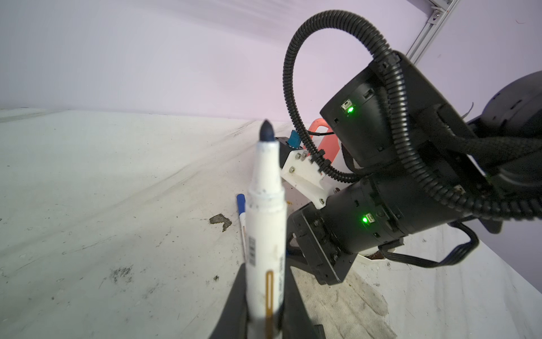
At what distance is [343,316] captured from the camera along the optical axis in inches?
9.16

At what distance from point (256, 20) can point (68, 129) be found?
0.379m

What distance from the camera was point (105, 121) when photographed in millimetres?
351

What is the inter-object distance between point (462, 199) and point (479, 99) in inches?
23.34

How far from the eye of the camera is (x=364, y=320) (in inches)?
9.31

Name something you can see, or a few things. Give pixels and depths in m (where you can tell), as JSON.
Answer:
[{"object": "uncapped pen", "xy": [265, 229], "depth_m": 0.055}, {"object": "capped pen", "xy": [241, 207]}]

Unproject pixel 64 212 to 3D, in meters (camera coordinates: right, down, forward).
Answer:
(-0.241, 0.051, 0.228)

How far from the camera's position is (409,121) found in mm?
131

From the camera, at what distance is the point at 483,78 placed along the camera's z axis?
1.560 feet

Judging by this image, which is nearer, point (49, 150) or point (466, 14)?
point (49, 150)

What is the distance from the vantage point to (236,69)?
42.2 cm

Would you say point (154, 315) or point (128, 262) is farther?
point (128, 262)

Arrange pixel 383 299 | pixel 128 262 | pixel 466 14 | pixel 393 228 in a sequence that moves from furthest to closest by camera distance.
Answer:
pixel 466 14 → pixel 383 299 → pixel 128 262 → pixel 393 228

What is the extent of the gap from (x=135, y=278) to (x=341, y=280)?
20.8 cm

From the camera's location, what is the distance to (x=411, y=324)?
0.256 metres

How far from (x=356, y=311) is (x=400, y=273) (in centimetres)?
12.5

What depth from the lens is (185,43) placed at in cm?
35.6

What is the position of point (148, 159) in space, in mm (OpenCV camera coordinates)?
(-197, -11, 321)
